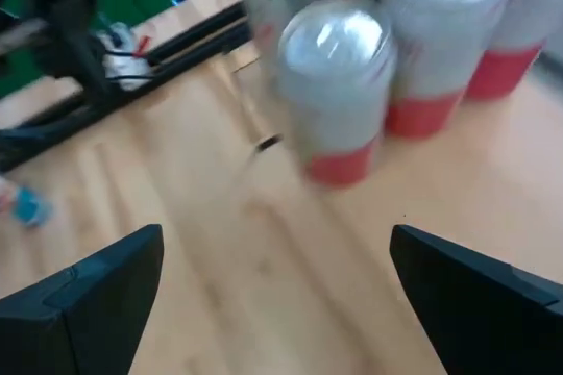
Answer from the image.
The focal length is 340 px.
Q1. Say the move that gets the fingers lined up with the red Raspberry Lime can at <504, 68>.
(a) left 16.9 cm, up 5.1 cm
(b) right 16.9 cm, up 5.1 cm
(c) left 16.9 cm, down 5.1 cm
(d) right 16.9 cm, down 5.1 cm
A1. b

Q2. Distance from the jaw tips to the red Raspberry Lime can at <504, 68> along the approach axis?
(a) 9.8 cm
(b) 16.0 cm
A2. b

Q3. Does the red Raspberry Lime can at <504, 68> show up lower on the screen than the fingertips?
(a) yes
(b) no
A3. b

